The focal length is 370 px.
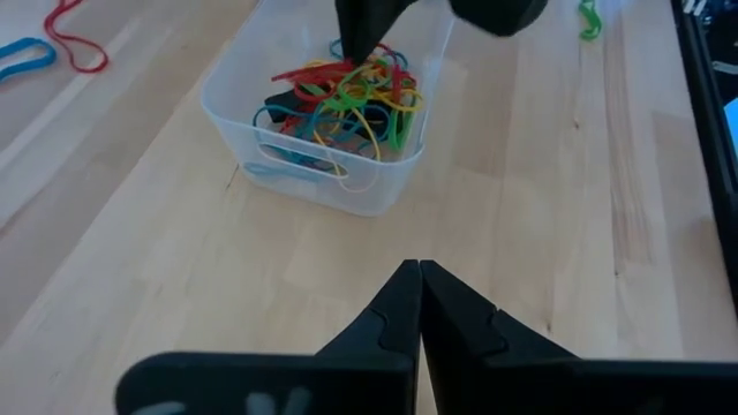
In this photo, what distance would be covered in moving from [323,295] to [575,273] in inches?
7.42

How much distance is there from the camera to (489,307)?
0.075 m

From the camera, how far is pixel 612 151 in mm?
343

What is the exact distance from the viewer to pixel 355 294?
0.837ft

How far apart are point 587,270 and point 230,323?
10.22 inches

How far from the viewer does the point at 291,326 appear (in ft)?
0.789

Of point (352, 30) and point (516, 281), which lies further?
point (516, 281)

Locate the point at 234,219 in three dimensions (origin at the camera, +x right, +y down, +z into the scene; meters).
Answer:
(-0.100, 0.006, 0.271)

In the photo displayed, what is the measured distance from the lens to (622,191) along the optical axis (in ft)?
1.054

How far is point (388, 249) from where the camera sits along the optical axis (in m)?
0.273

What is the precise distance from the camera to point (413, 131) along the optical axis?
328 millimetres

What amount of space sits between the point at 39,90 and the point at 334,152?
28.2 centimetres

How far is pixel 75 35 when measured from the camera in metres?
0.341

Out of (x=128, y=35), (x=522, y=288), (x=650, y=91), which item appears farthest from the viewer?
(x=650, y=91)

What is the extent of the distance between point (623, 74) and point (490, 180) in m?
0.227

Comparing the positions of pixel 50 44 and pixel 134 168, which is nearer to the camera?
pixel 134 168

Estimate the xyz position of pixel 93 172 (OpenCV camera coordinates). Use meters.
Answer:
(-0.209, -0.029, 0.278)

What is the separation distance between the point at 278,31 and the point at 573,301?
357 mm

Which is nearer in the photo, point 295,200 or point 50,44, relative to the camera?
point 295,200

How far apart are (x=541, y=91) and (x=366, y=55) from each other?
0.208 m

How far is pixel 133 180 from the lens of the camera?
27.8cm

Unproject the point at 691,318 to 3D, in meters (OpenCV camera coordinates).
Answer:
(0.235, 0.079, 0.273)

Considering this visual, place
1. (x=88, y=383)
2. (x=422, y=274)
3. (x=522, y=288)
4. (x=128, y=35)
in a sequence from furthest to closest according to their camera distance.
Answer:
1. (x=128, y=35)
2. (x=522, y=288)
3. (x=88, y=383)
4. (x=422, y=274)
